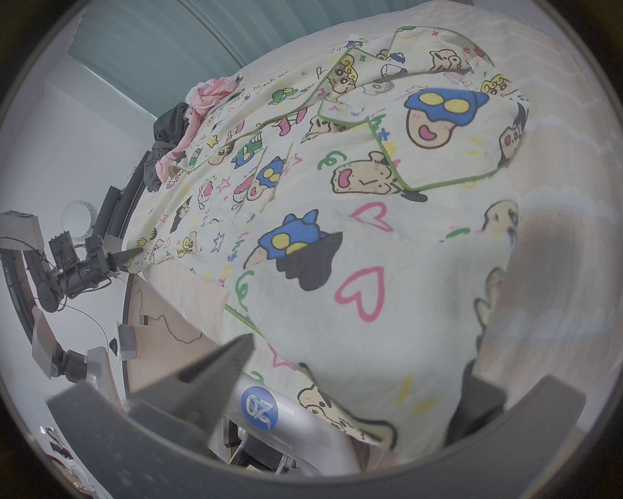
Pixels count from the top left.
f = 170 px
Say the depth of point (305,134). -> 14.4 centimeters
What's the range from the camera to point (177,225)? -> 22.3 centimeters
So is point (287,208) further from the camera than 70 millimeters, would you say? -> Yes
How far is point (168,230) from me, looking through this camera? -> 24.1 centimeters
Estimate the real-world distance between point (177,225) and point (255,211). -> 18.7 centimeters
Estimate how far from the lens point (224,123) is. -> 24.0 centimeters
